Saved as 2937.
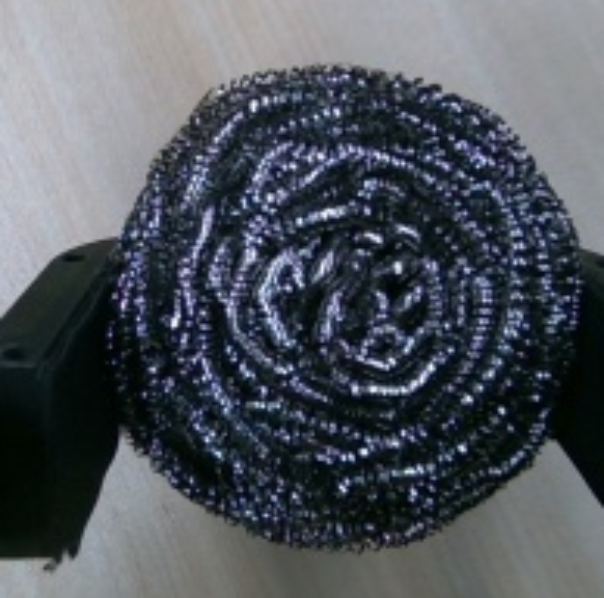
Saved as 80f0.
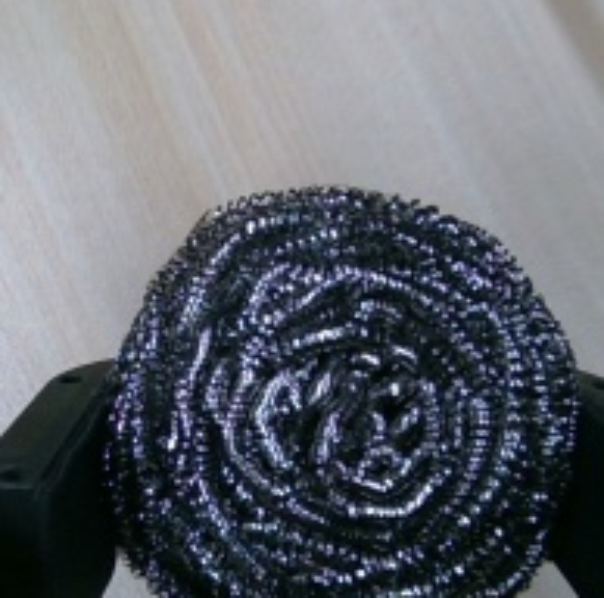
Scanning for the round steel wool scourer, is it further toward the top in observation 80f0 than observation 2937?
no
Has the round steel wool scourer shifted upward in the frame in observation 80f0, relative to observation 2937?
no
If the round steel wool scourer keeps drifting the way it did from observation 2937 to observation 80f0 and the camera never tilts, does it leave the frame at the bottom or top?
bottom
